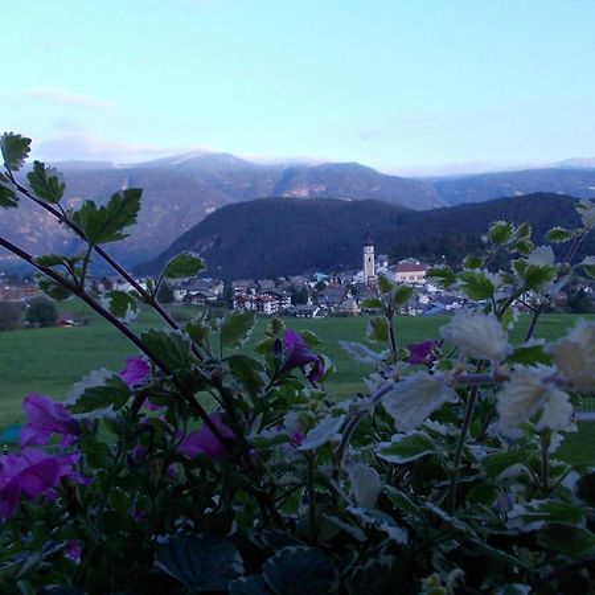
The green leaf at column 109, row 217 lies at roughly 80 cm from the camera.
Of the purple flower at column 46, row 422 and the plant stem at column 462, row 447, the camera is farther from the purple flower.
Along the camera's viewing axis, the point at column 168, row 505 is 79 cm out.
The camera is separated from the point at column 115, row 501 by 83 cm.
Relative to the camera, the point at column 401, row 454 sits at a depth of 80 cm.
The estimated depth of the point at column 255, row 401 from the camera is 82 cm.
